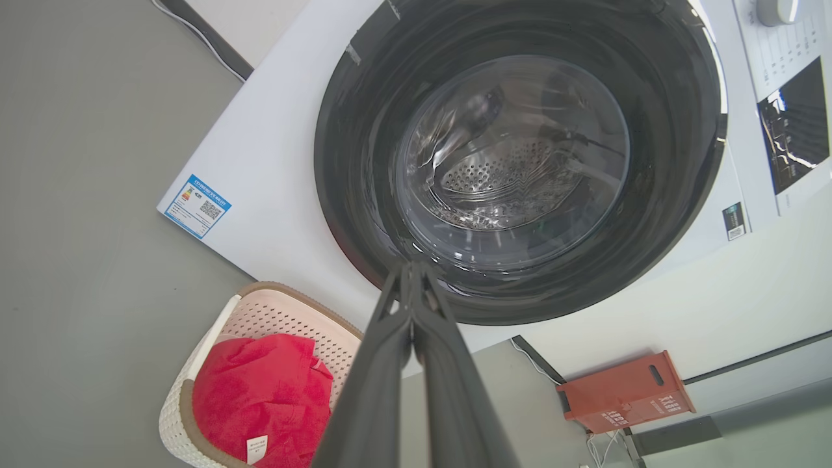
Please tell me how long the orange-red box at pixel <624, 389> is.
47.8cm
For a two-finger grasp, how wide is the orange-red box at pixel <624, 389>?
26.0cm
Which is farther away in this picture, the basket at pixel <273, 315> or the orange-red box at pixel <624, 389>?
The orange-red box
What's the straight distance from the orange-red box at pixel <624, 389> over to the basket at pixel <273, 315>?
145.7cm
